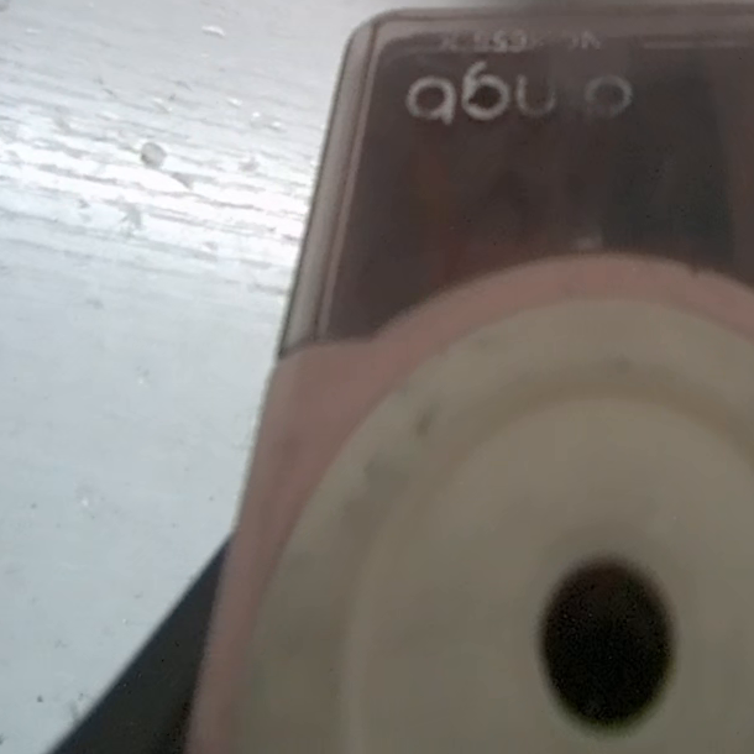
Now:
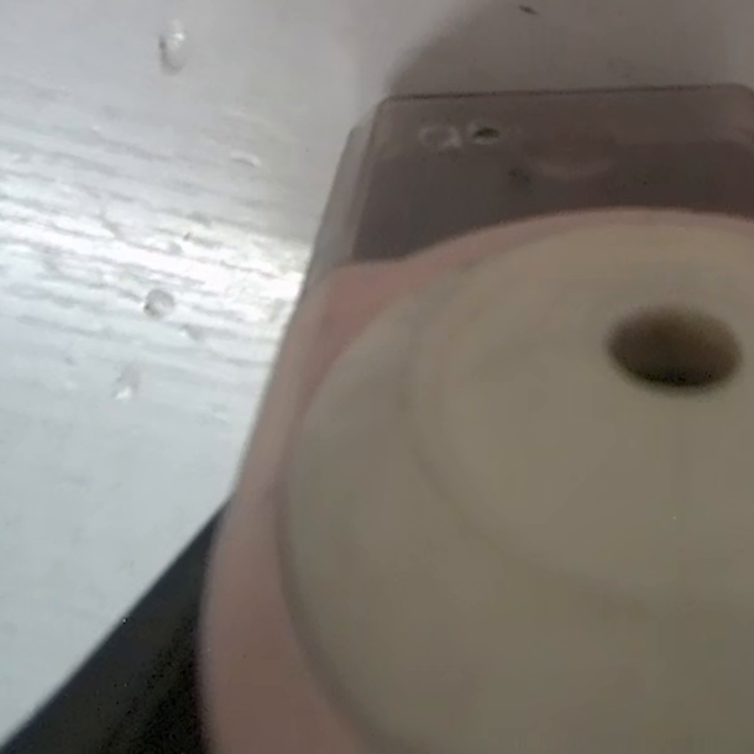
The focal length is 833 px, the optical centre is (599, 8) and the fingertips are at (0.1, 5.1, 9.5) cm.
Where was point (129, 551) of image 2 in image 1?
[144, 364]
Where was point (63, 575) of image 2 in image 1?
[91, 382]
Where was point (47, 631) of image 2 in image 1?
[80, 429]
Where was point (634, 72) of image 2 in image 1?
out of view
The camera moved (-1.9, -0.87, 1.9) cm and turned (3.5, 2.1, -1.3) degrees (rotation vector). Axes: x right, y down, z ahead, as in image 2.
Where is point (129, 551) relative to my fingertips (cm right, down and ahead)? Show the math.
In image 1: (144, 364)
Lens distortion: small
Without the rotation = (144, 364) rotated by (-3.5, -2.1, 1.3) degrees = (81, 423)
Disparity in y = 423 - 551 = -128 px
Pixels from centre = 423 - 8 = 415 px
Depth = (focal length * move down - pixels from centre * move ahead) / disparity = (833 * (-0.87) - 415 * 1.9) / (-128) = (-724.71 - 788.5) / (-128) = -1513.21 / (-128) = 11.8 cm
Right of the camera ≈ -6.7 cm
Down from the camera ≈ 7.2 cm
From the fingertips = (right, down, depth) - fingertips = (-6.7, 7.2, 11.8) - (0.1, 5.1, 9.5) = (-6.8, 2.1, 2.3) cm
Between the fingers? no
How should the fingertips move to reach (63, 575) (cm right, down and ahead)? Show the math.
In image 1: (91, 382)
Lens distortion: small
Without the rotation = (91, 382) rotated by (-3.5, -2.1, 1.3) degrees = (22, 442)
Disparity in y = 442 - 575 = -133 px
Pixels from centre = 442 - 8 = 434 px
Depth = (focal length * move down - pixels from centre * move ahead) / disparity = (833 * (-0.87) - 434 * 1.9) / (-133) = (-724.71 - 824.6) / (-133) = -1549.31 / (-133) = 11.6 cm
Right of the camera ≈ -7.5 cm
Down from the camera ≈ 7.4 cm
From the fingertips = (right, down, depth) - fingertips = (-7.5, 7.4, 11.6) - (0.1, 5.1, 9.5) = (-7.6, 2.3, 2.1) cm
Between the fingers? no
